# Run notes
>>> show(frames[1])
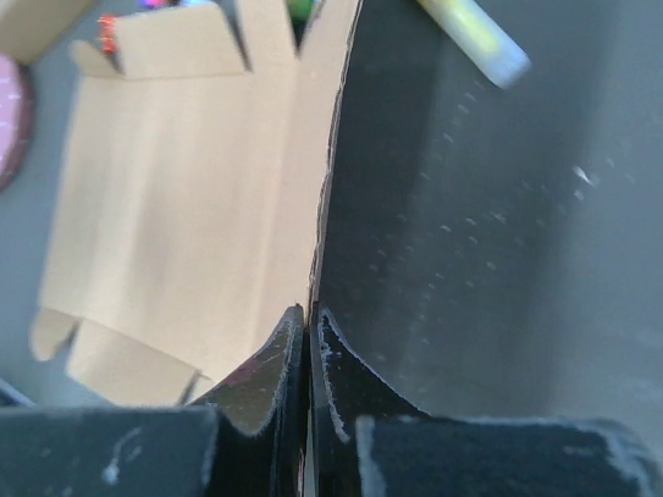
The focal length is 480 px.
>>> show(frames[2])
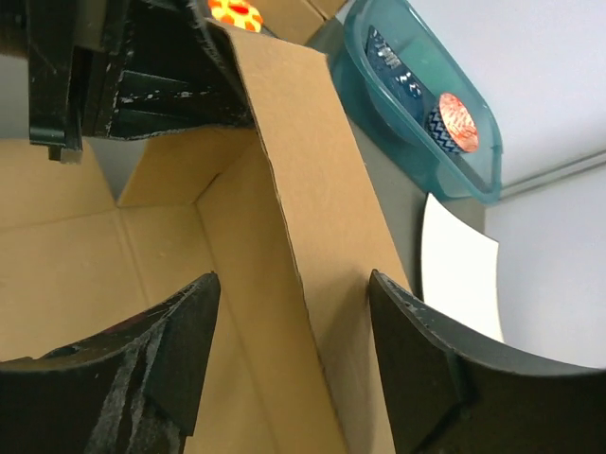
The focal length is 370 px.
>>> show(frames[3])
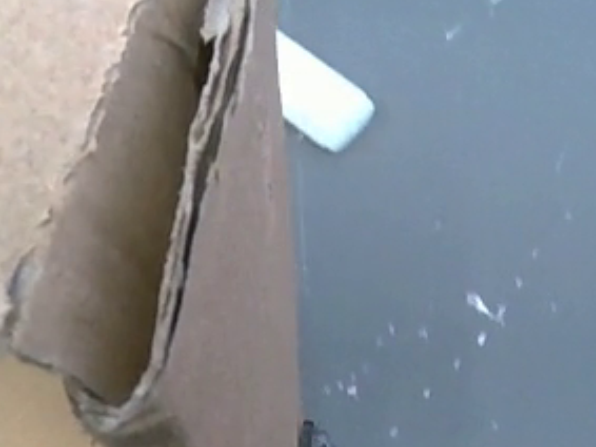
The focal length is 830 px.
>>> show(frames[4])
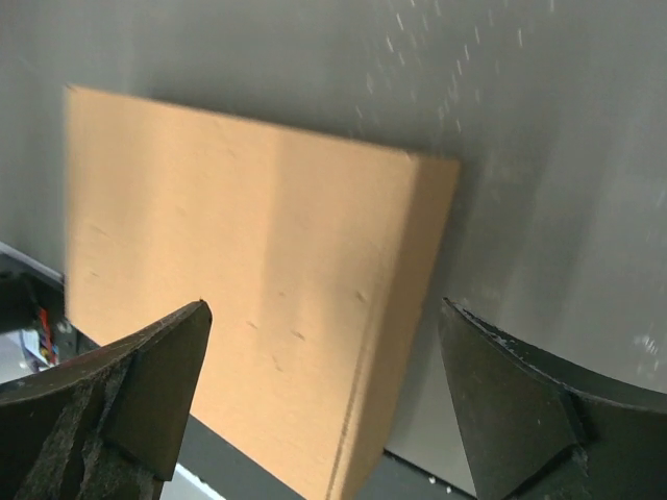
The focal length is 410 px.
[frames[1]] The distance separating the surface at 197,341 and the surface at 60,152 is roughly 31 centimeters.
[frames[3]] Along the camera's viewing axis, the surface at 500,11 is 31 centimeters out.
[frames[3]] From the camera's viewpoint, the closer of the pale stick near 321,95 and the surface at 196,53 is the surface at 196,53.
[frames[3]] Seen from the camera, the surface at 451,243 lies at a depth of 27 centimeters.
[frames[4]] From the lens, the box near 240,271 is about 22 centimeters away.
